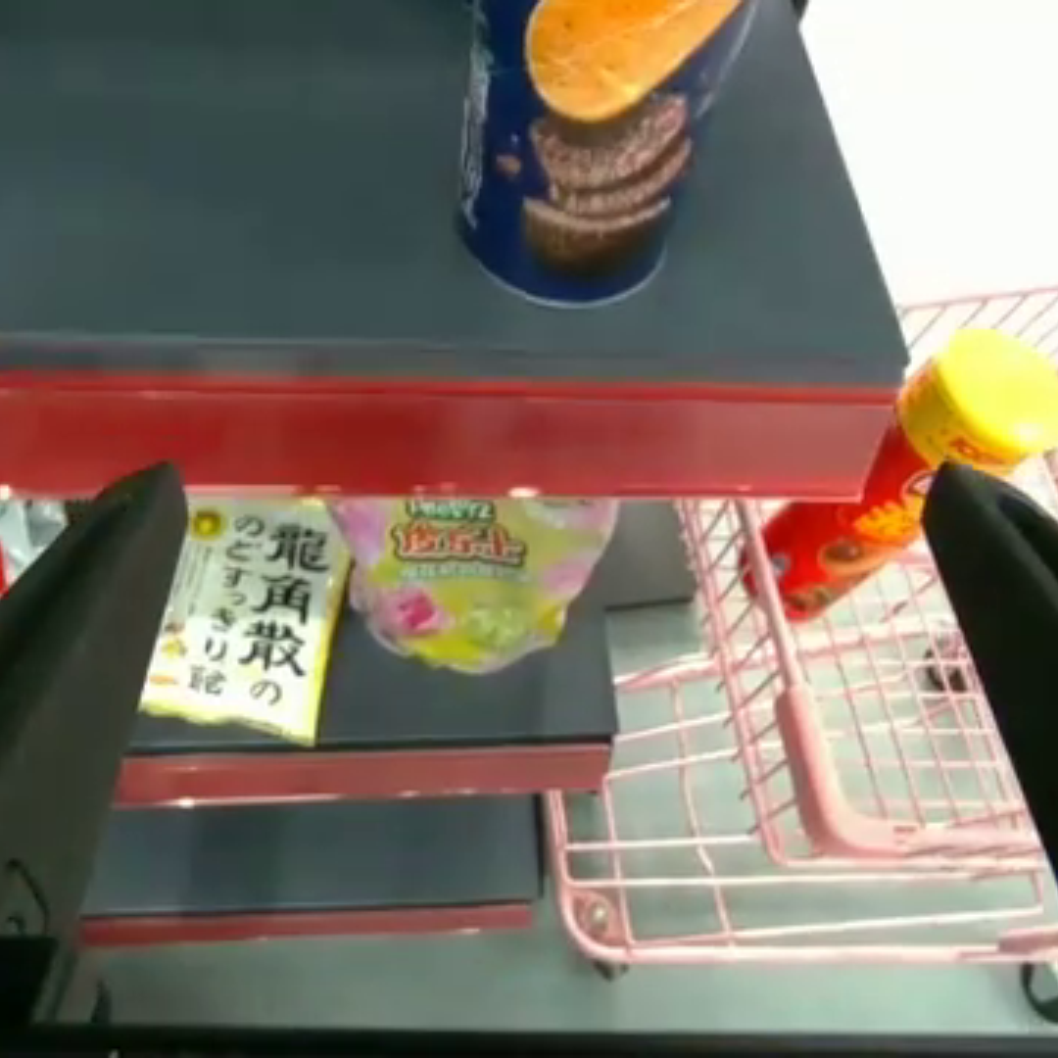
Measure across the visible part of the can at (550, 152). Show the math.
True span ~ 6.2 cm
Endpoints: (462, 152), (695, 152)
Span in pixels = 695 - 462 = 233 px
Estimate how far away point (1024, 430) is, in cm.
44.2
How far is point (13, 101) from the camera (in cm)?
31.7
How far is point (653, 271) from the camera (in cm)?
29.5
